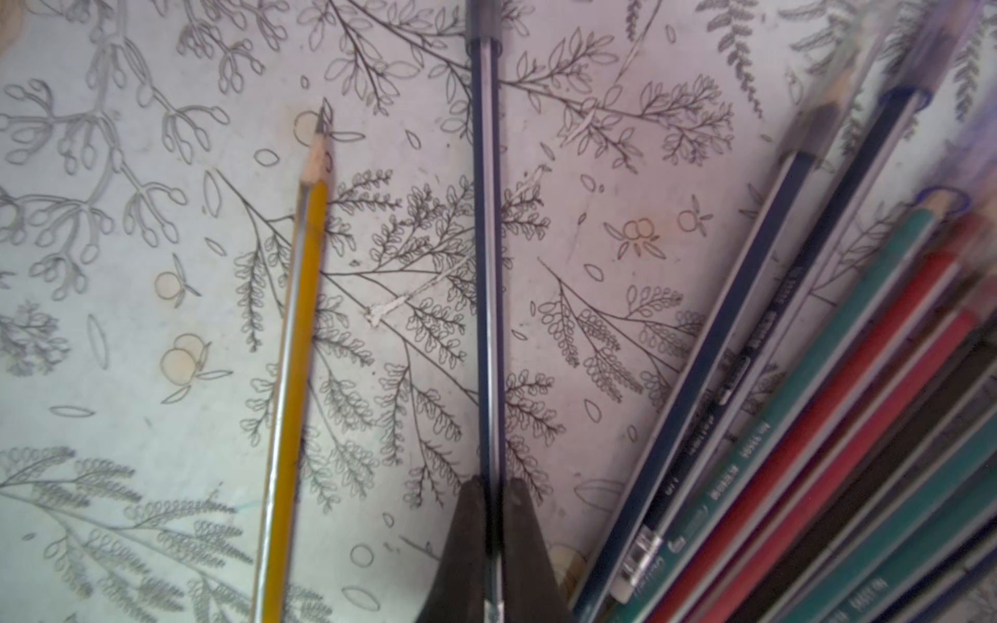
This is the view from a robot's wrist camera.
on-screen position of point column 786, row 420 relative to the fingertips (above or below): Above.
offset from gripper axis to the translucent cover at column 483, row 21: 0.1 in left; 4.3 in up.
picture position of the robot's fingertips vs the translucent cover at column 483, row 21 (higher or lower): Lower.
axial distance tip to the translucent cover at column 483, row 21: 2.1 in.
